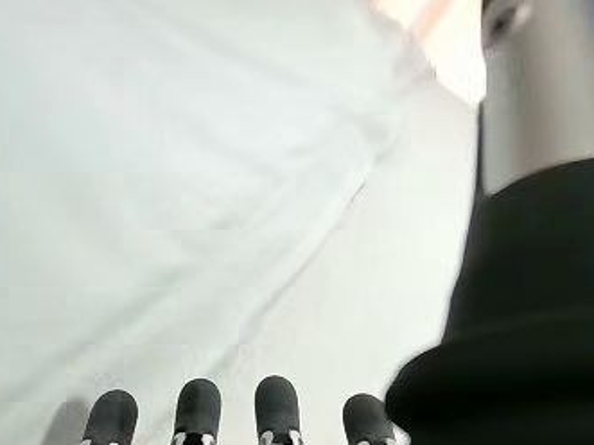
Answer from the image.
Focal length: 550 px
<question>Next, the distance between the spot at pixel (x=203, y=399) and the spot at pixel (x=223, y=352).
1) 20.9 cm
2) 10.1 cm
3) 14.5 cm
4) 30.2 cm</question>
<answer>3)</answer>
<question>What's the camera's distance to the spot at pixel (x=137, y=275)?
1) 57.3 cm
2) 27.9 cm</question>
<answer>2)</answer>
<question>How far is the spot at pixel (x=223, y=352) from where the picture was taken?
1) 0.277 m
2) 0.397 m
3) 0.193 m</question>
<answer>1)</answer>
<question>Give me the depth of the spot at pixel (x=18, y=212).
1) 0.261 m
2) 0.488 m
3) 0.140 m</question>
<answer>1)</answer>
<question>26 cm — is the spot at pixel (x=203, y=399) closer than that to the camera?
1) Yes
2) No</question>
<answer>1)</answer>
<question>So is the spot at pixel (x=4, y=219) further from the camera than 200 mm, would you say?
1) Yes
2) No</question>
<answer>1)</answer>
